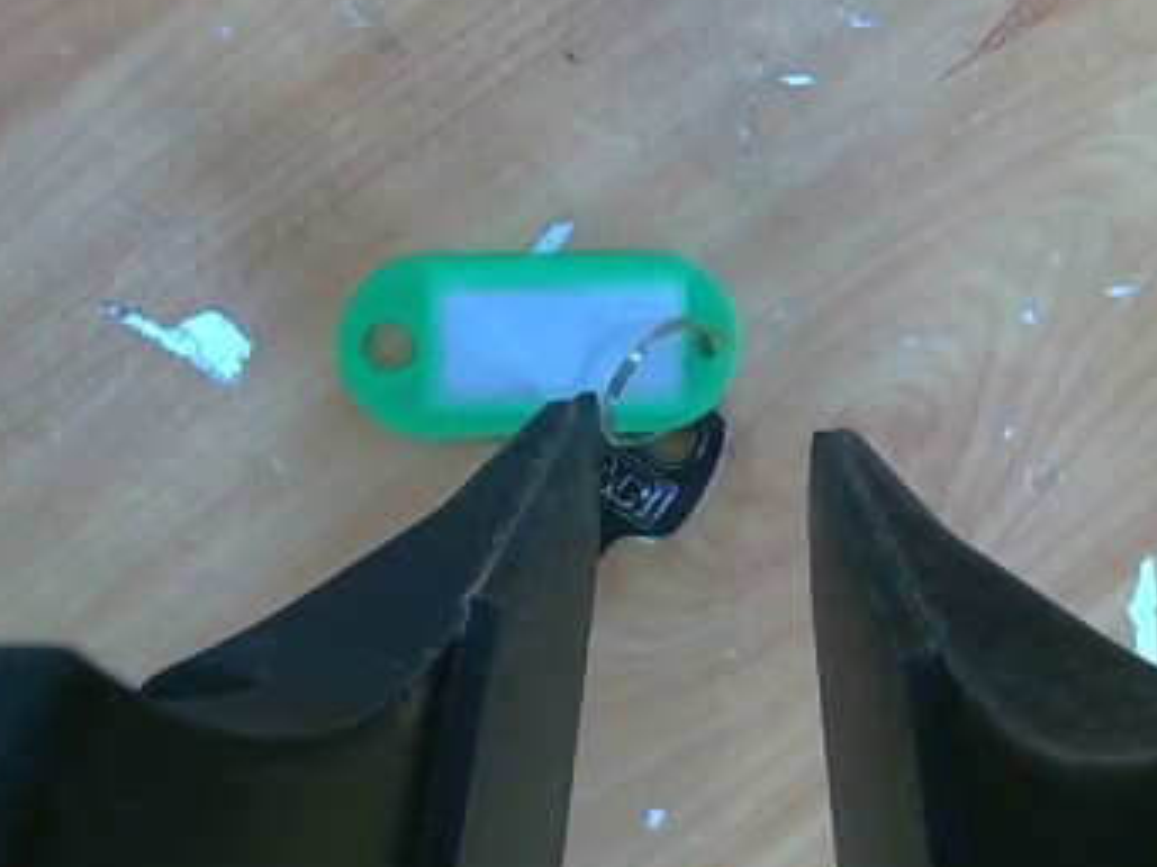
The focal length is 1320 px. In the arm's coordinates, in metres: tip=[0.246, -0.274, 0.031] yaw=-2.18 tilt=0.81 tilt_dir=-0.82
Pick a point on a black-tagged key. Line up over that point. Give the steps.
Black-tagged key: pixel (656, 487)
Spot straight below the gripper: (671, 419)
Error right in the picture ≈ -0.001 m
Error up in the picture ≈ -0.009 m
Picture right, in the arm's axes = (cos(yaw), sin(yaw)) = (cos(-2.18), sin(-2.18)) = (-0.572, -0.820)
Picture up, in the arm's axes = (-sin(yaw), cos(yaw)) = (0.820, -0.572)
Move = error right · picture right + error up · picture up = -0.001 · (-0.572, -0.820) + (-0.009) · (0.820, -0.572) = (-0.007, 0.006) m
Target = tip + move = (0.246, -0.274) + (-0.007, 0.006) = (0.239, -0.268) m
Length of the move = √((-0.007)² + 0.006²) = 0.009 m
Lined up to begin with (within 0.02 m)? 0.009 < 0.02, so yes
